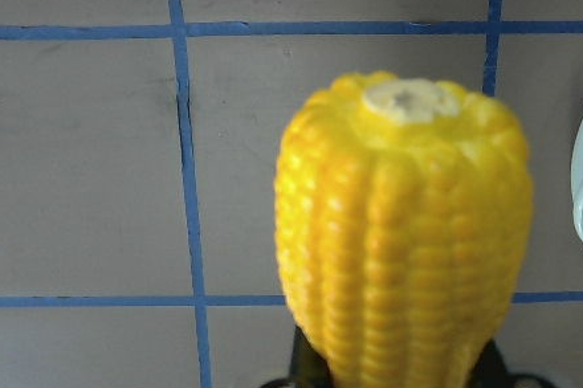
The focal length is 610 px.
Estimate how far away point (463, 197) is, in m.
0.106
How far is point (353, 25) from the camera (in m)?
0.466
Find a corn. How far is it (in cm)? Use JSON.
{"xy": [404, 187], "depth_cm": 10.5}
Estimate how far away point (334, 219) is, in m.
0.108
